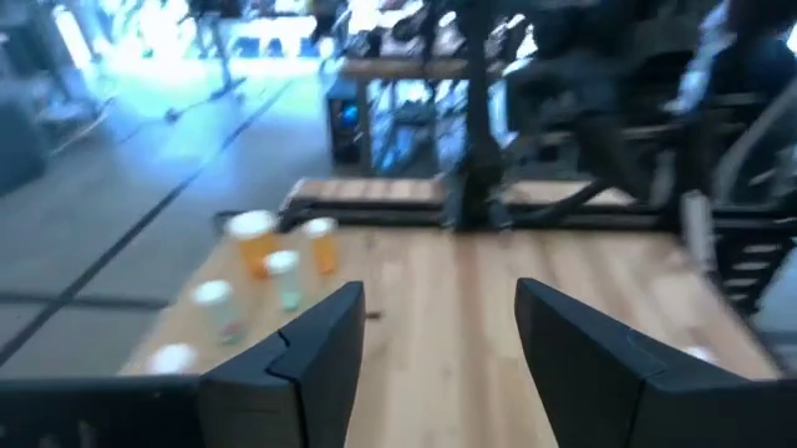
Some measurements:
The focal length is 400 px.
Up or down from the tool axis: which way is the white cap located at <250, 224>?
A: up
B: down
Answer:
B
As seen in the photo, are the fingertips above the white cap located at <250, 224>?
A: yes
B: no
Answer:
B
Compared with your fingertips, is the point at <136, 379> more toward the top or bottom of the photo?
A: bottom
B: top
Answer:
A
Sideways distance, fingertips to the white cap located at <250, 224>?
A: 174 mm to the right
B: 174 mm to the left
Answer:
B
